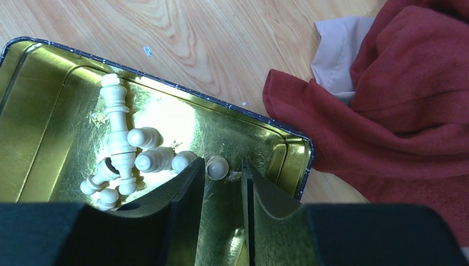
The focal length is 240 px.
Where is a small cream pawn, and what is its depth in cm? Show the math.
Pixel: (217, 166)
Edge pixels: (217, 155), (217, 179)
Size in the image = 179 - 155 = 24 px
True size ≈ 1.7 cm
Distance = focal length · true size / size in the image = 240 · 1.7 / 24 = 17.0 cm
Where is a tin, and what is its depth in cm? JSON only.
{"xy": [33, 100], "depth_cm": 14.3}
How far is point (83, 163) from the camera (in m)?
0.17
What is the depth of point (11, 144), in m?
0.14
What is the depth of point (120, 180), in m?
0.16
